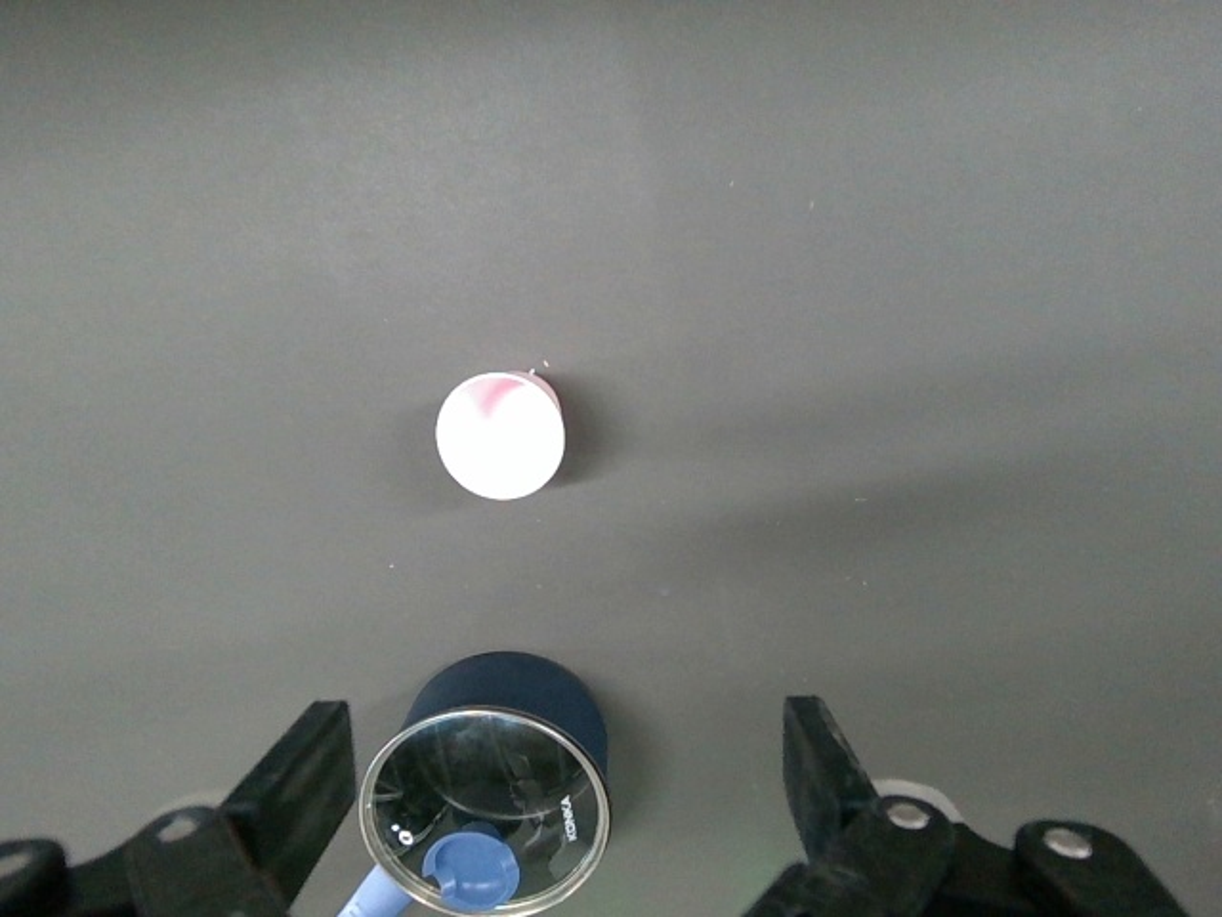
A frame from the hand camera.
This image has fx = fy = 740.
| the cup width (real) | 79 millimeters. |
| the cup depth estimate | 448 millimeters. |
